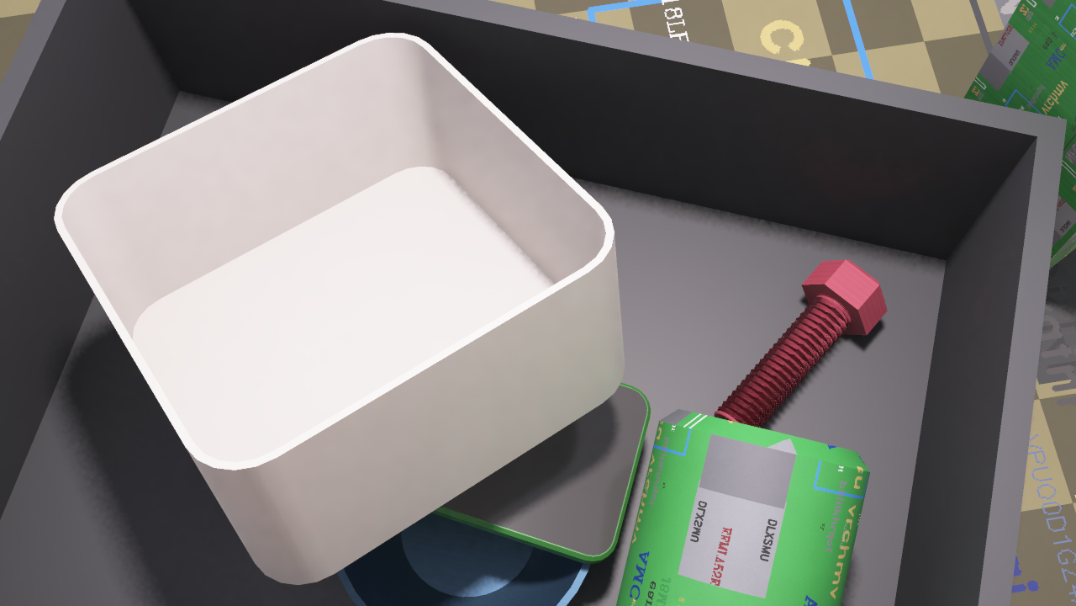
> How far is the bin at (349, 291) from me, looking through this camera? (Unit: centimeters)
49.2 centimeters
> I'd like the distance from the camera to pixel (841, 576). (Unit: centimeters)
43.0 centimeters
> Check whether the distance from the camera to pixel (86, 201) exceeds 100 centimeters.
no
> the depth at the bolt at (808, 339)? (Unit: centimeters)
52.5 centimeters
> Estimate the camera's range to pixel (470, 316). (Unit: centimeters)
47.8 centimeters
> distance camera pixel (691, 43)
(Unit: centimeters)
47.2 centimeters
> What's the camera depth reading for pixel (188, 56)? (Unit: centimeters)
56.9 centimeters
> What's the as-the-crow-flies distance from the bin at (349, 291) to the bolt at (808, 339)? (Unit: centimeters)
19.7 centimeters
